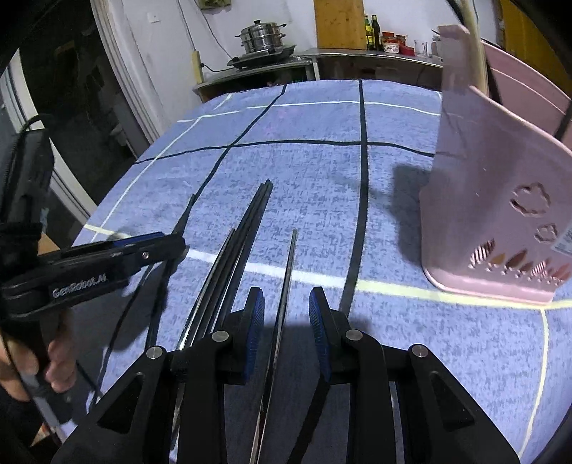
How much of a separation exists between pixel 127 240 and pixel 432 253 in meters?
0.213

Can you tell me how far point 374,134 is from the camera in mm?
216

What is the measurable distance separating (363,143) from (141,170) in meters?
0.339

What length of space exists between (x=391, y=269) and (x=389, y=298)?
2.0cm

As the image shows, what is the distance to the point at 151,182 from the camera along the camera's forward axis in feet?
0.864

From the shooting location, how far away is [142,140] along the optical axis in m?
1.408

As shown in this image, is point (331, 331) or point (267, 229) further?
point (267, 229)

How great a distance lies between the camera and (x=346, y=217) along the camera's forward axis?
15.6 centimetres

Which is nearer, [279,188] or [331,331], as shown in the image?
[331,331]

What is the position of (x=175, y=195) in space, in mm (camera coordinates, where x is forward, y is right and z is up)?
(226, -124, 52)

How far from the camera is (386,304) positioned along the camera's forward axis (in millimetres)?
112

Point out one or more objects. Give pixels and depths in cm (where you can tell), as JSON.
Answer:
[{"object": "pink utensil basket", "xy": [493, 199]}, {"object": "thin metal chopstick", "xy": [289, 271], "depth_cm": 14.0}]

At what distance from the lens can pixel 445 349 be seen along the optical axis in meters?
0.086

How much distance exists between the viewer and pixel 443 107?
91 millimetres

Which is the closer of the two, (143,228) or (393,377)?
(393,377)

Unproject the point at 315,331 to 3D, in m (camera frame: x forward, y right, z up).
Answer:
(0.098, 0.015, -0.044)

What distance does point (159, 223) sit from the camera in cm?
20.3

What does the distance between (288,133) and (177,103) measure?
1160 mm
